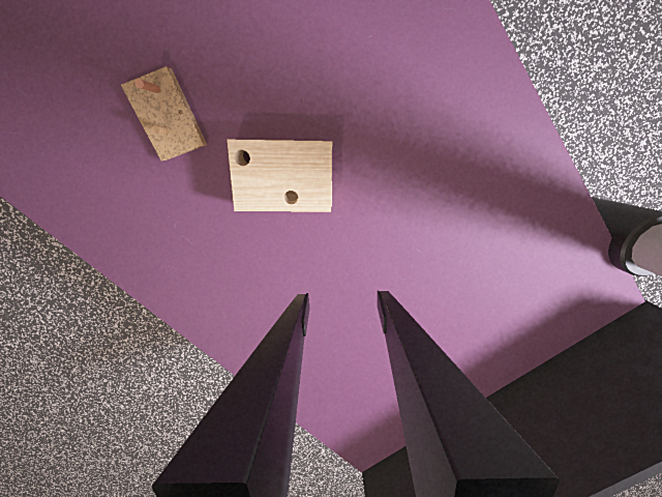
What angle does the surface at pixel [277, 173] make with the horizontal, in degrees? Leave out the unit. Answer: 0
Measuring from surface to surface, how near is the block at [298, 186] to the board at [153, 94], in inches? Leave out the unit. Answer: 1.3
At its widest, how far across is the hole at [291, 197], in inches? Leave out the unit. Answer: 0.6
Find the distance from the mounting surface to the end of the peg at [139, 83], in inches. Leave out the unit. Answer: 1.2
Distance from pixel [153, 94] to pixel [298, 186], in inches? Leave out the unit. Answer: 7.0
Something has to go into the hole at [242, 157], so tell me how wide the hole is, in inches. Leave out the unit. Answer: 0.7
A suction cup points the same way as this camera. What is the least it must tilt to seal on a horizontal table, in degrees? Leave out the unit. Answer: 21
